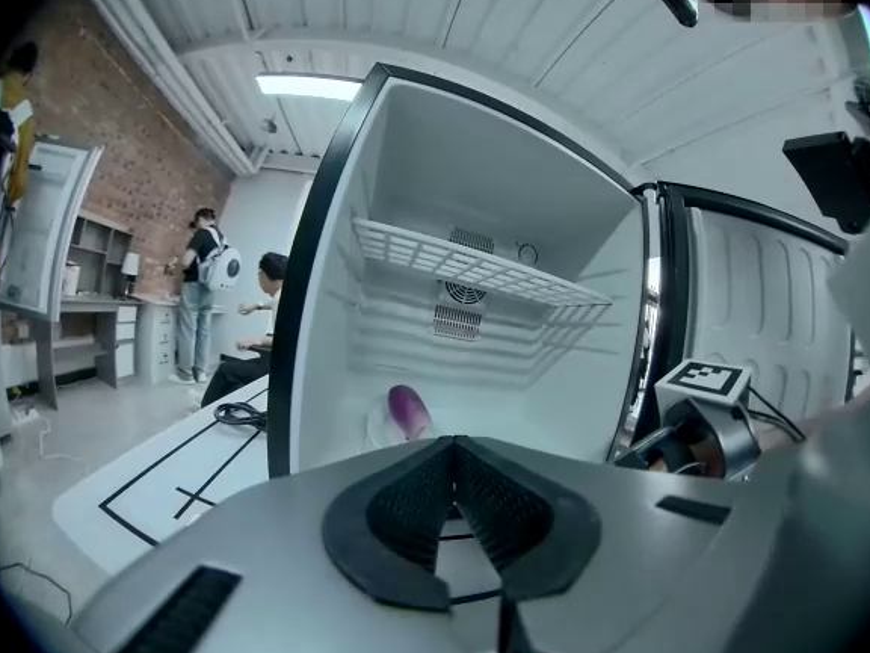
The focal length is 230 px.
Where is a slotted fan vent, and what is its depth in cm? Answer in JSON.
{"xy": [450, 321], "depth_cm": 41.1}
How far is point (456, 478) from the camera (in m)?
0.10
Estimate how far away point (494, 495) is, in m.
0.08
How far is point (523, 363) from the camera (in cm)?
45.1
